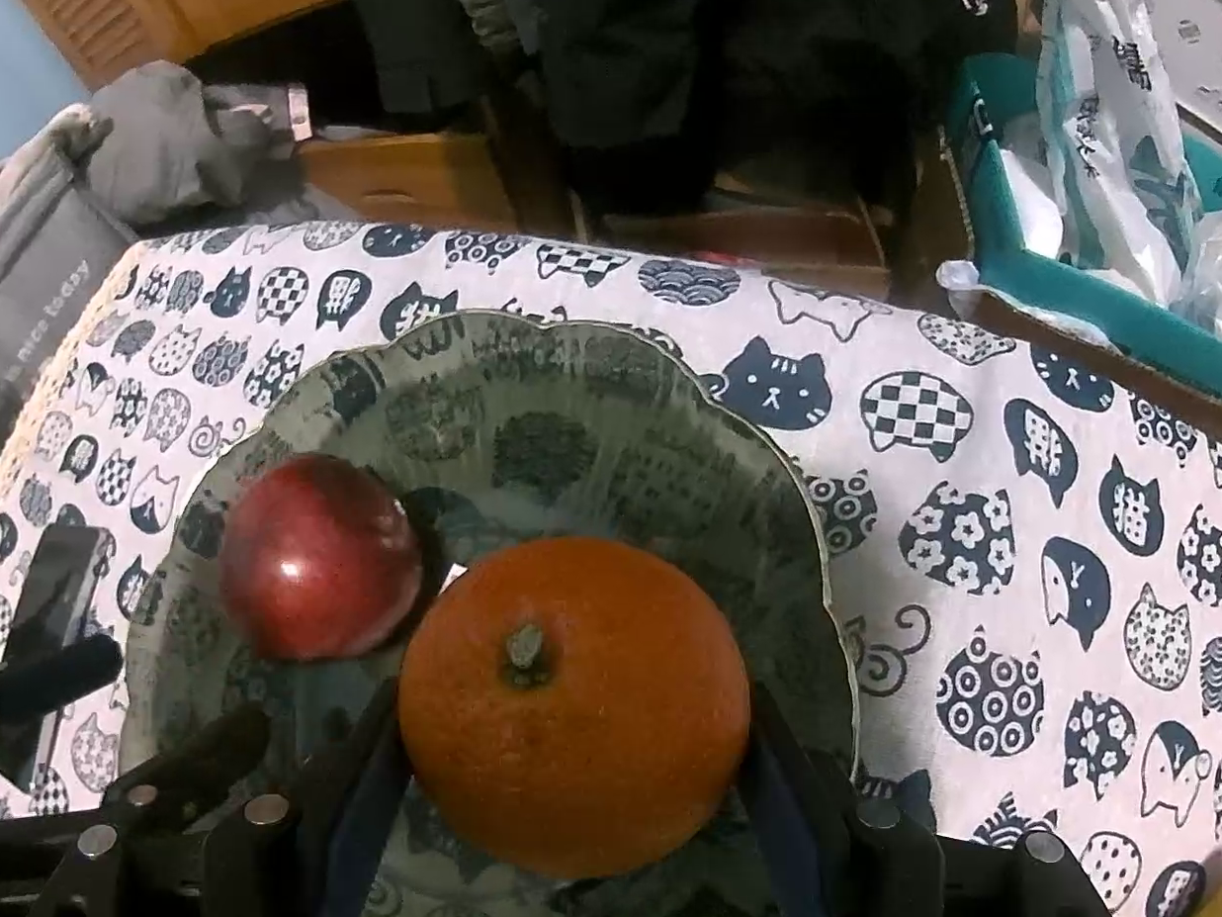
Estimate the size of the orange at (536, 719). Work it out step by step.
True size ≈ 5.9 cm
Edges: (412, 764), (738, 649)
Size in pixels = sqrt((738 - 412)^2 + (764 - 649)^2) = 346 px
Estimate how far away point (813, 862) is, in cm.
6.8
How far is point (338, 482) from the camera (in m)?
0.175
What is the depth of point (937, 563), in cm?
15.4
